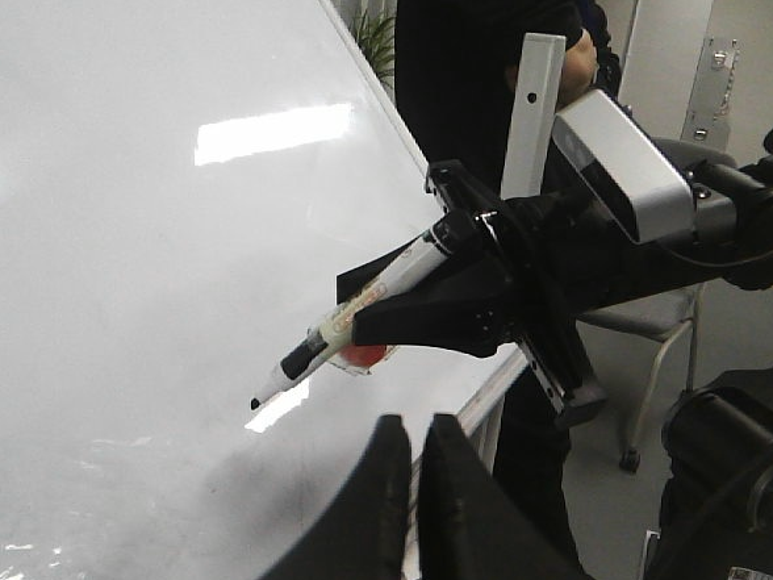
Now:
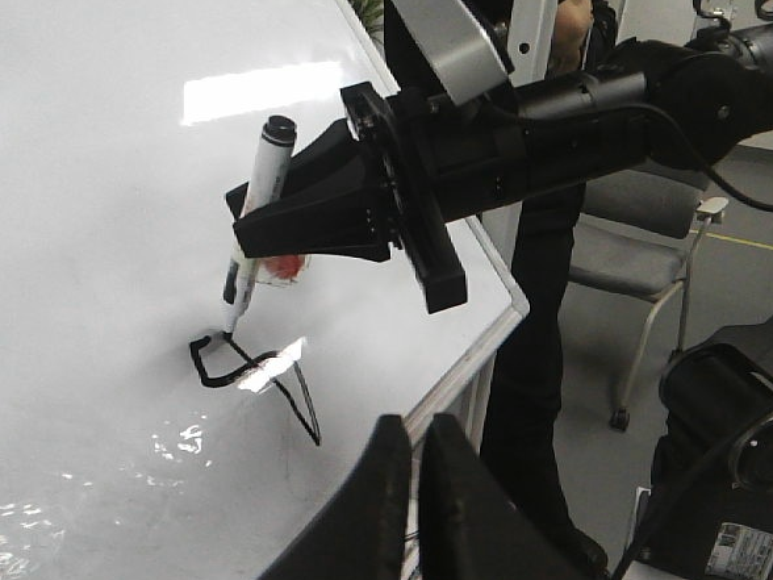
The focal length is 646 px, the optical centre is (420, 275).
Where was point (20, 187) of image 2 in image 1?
[51, 236]
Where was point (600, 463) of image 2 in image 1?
[610, 506]
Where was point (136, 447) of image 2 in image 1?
[155, 488]
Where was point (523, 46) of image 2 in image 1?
[531, 95]
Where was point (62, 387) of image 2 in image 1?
[87, 428]
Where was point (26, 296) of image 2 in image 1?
[55, 340]
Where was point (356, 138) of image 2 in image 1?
moved
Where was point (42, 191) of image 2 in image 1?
[72, 239]
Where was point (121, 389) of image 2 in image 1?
[142, 431]
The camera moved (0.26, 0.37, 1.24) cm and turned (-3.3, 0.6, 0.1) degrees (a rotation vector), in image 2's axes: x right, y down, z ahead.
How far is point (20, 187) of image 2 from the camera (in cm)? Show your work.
Match in image 1: (51, 236)
Lens distortion: small
Corrected for the turn = (51, 236) rotated by (3.3, -0.6, -0.1) degrees = (40, 199)
Shift in x = 40 - 20 = 20 px
Pixels from centre = 40 - 420 = -380 px
Depth = (focal length * move right - pixels from centre * move ahead) / shift = (646 * 0.26 - (-380) * 1.24) / 20 = (167.96 - (-471.2)) / 20 = 639.16 / 20 = 32.0 cm
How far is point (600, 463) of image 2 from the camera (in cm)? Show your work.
Match in image 1: (610, 506)
Lens distortion: small
Corrected for the turn = (610, 506) rotated by (3.3, -0.6, -0.1) degrees = (600, 464)
Shift in y = 464 - 463 = 1 px, too small to triangulate
Depth by eye ≈ 182.7 cm
